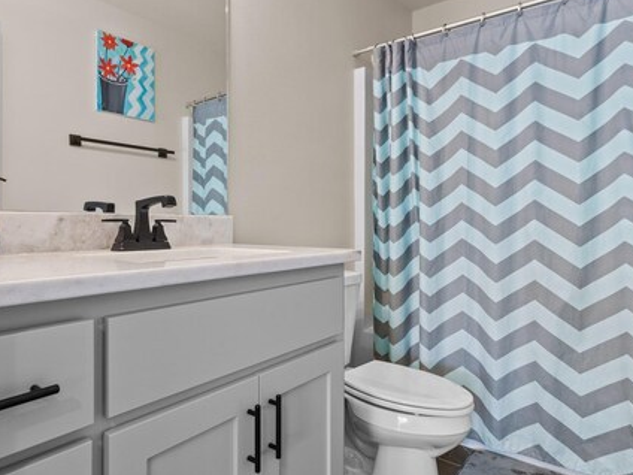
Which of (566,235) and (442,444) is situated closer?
(442,444)

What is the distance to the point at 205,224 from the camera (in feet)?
4.98

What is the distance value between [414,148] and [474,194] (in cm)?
36

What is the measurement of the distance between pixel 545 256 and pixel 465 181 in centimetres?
45

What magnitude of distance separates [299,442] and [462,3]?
106 inches

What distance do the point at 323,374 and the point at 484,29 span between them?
5.40ft

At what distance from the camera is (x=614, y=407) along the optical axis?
171 centimetres

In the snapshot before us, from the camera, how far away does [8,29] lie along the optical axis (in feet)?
3.35

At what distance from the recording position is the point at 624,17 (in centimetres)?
165

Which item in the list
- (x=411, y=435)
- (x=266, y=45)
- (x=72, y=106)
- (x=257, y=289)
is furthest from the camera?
(x=266, y=45)

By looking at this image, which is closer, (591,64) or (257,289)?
(257,289)

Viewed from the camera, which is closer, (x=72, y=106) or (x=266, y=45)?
(x=72, y=106)

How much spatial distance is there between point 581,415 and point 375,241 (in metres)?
1.12

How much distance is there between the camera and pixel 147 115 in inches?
53.0

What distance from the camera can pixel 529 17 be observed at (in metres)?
1.82

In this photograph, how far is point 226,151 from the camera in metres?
1.60

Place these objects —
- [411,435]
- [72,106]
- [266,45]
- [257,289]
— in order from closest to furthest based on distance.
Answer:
[257,289] < [72,106] < [411,435] < [266,45]

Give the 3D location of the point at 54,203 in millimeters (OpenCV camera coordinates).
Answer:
(-699, -90, 1120)

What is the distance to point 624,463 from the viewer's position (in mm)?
1686

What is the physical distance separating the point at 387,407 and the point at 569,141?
1.24 meters

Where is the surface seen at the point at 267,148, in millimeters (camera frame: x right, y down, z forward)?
(-205, -369, 1781)

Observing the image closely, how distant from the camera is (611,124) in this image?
5.50ft

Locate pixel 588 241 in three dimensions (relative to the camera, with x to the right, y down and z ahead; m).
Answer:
(1.05, 0.01, 1.73)
